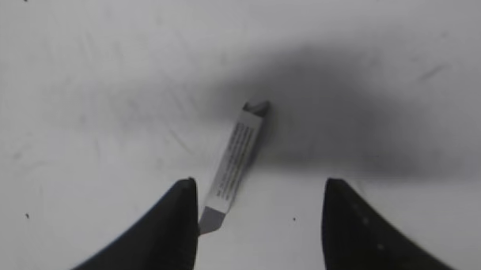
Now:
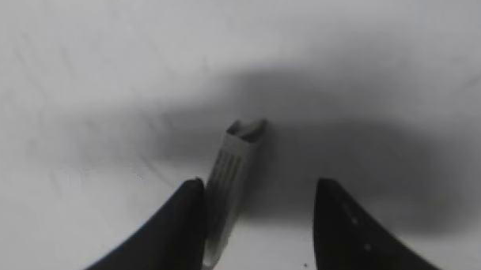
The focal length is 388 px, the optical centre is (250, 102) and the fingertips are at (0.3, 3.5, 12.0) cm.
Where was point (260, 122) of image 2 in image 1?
[265, 104]
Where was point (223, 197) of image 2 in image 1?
[239, 160]
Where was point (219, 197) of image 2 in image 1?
[235, 160]
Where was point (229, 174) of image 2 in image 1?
[244, 141]
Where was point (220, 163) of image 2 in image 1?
[237, 133]
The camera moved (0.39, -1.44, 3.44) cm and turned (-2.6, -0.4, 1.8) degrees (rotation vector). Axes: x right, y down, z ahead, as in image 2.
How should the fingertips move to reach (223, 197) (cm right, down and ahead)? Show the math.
Same point in image 1: (239, 160)
Lens distortion: small
With the camera's turn undone = (239, 160) rotated by (2.6, 0.4, -1.8) degrees = (243, 142)
Shift in y = 142 - 197 = -55 px
Pixels from centre = 142 - 102 = 40 px
Depth = (focal length * move down - pixels from centre * move ahead) / shift = (388 * (-1.44) - 40 * 3.44) / (-55) = (-558.72 - 137.6) / (-55) = -696.32 / (-55) = 12.7 cm
Right of the camera = (x - centre x) * depth / focal length = (223 - 250) * 12.7 / 388 = -0.9 cm
Down from the camera = (y - centre y) * depth / focal length = (197 - 102) * 12.7 / 388 = 3.1 cm
From the fingertips = (right, down, depth) - fingertips = (-0.9, 3.1, 12.7) - (0.3, 3.5, 12.0) = (-1.2, -0.4, 0.7) cm
Between the fingers? maybe
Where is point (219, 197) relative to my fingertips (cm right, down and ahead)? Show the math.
Same point in image 1: (235, 160)
Lens distortion: small
With the camera's turn undone = (235, 160) rotated by (2.6, 0.4, -1.8) degrees = (239, 142)
Shift in y = 142 - 197 = -55 px
Pixels from centre = 142 - 102 = 40 px
Depth = (focal length * move down - pixels from centre * move ahead) / shift = (388 * (-1.44) - 40 * 3.44) / (-55) = (-558.72 - 137.6) / (-55) = -696.32 / (-55) = 12.7 cm
Right of the camera = (x - centre x) * depth / focal length = (219 - 250) * 12.7 / 388 = -1.0 cm
Down from the camera = (y - centre y) * depth / focal length = (197 - 102) * 12.7 / 388 = 3.1 cm
From the fingertips = (right, down, depth) - fingertips = (-1.0, 3.1, 12.7) - (0.3, 3.5, 12.0) = (-1.3, -0.4, 0.7) cm
Between the fingers? maybe
